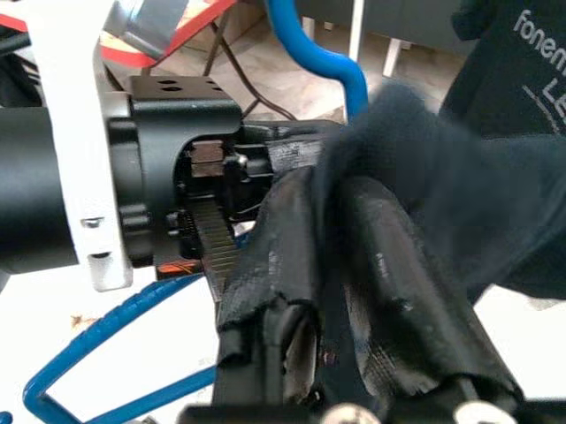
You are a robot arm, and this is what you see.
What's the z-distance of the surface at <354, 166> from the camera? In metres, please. Around 0.089 metres.
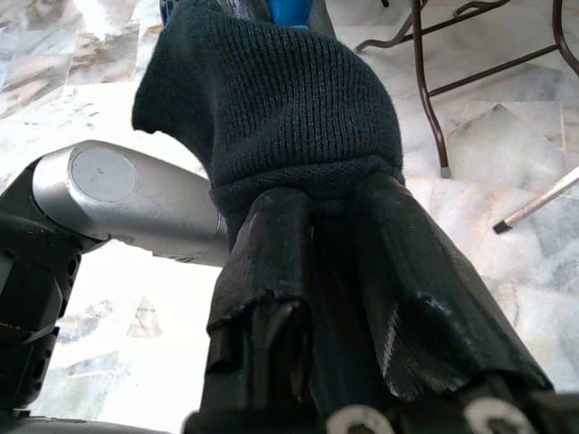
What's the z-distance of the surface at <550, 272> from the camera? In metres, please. Around 0.836 metres.
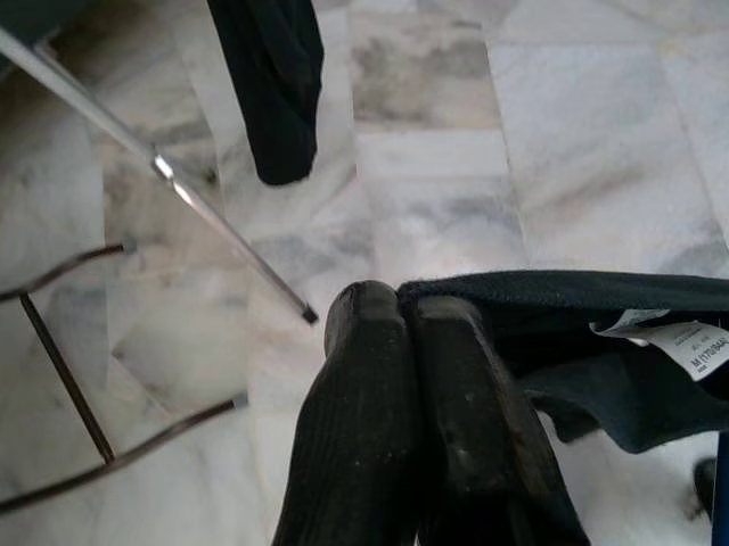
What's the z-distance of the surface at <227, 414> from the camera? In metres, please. Around 0.842 metres.
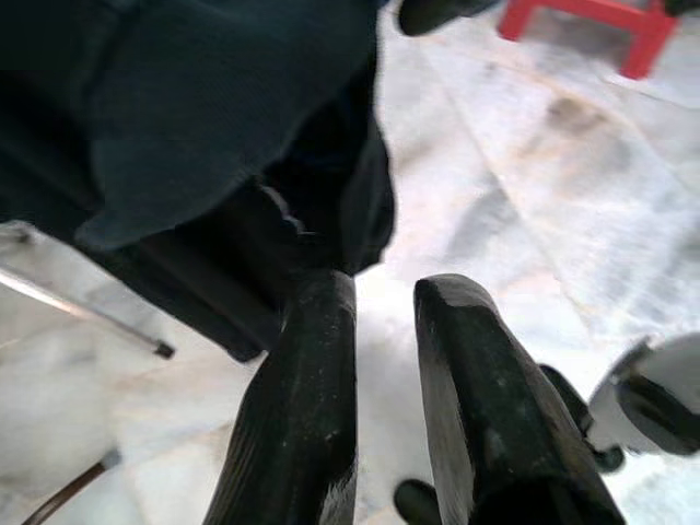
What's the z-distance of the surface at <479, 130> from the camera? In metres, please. Around 0.924 metres.
